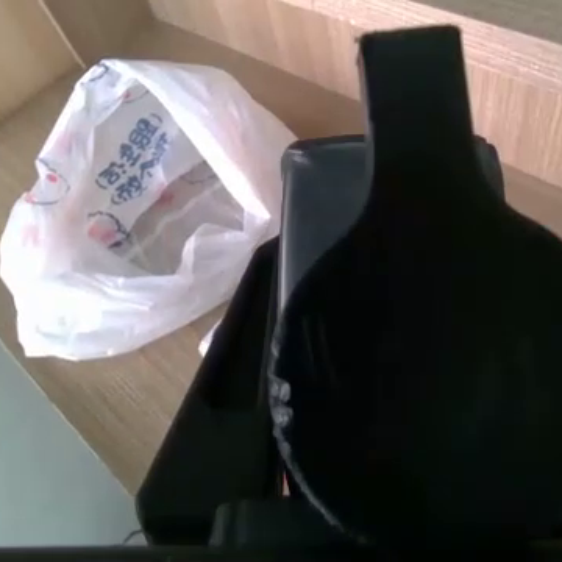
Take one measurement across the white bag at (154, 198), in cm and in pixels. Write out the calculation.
Physical span: about 30.0 cm
Opposite edges: (75, 357), (219, 71)
Span in pixels = sqrt((219 - 75)^2 + (357 - 71)^2) = 320 px
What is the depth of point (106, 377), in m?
0.48
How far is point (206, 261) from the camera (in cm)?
46.3
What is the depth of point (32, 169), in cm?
67.1
